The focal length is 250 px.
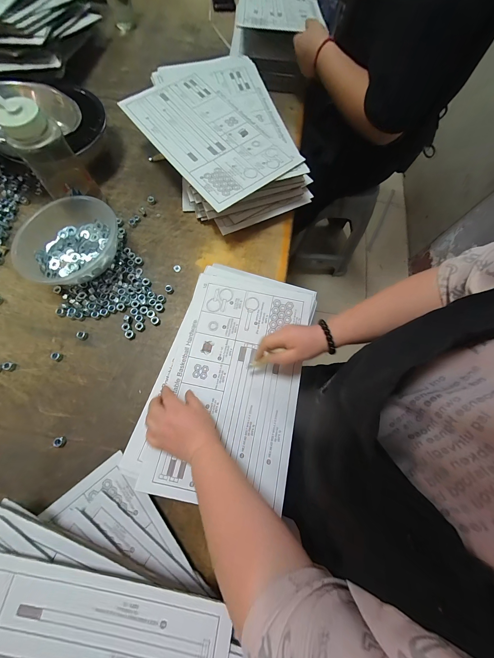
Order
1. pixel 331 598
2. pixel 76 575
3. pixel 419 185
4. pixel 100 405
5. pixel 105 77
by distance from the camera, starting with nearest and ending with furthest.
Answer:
pixel 331 598 → pixel 76 575 → pixel 100 405 → pixel 105 77 → pixel 419 185

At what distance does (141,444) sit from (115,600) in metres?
0.171

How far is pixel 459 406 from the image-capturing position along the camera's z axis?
0.483 feet

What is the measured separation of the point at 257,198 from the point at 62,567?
0.664 meters

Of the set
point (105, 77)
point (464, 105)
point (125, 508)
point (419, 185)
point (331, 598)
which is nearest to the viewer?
point (331, 598)

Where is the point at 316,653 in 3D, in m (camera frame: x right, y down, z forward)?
(0.041, 0.196, 0.149)

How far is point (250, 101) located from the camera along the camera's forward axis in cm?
56.4

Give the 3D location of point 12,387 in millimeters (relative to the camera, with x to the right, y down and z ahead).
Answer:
(-432, 108, 448)

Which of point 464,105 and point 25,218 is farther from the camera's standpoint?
point 464,105

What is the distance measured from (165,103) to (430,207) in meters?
1.514

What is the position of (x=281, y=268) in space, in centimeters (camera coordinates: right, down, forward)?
(7.6, -13.6, 54.8)

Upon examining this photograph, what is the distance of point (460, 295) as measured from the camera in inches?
10.79

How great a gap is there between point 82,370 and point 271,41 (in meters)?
0.907

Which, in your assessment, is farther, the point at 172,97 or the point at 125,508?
the point at 172,97

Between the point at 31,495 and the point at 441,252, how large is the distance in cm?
164.8

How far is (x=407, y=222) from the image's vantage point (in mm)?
1543

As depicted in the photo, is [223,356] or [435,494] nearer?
[435,494]

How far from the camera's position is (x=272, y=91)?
72.1 cm

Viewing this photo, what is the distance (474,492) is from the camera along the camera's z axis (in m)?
0.121

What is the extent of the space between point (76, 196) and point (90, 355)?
313 millimetres

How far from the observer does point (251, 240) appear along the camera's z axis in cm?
56.0

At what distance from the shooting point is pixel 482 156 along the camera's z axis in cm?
113.8

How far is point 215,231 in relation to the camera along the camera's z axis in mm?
557
